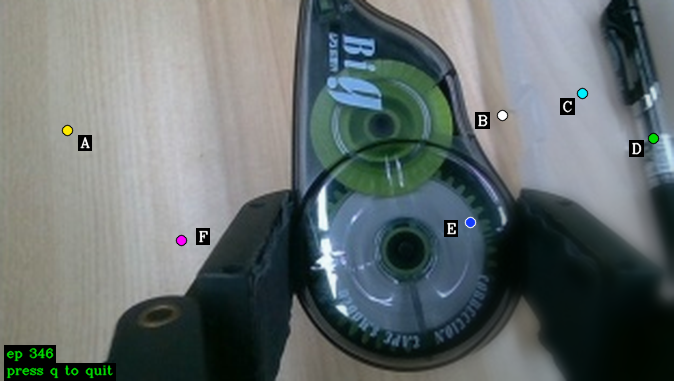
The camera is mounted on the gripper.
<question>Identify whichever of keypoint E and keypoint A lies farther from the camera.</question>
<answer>keypoint A</answer>
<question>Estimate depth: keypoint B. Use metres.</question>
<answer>0.19</answer>
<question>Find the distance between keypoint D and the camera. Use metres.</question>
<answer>0.17</answer>
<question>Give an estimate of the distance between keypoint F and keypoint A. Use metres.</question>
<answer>0.06</answer>
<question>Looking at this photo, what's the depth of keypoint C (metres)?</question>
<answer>0.19</answer>
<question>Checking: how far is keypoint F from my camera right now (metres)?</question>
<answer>0.17</answer>
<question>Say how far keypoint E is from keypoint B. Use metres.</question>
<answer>0.12</answer>
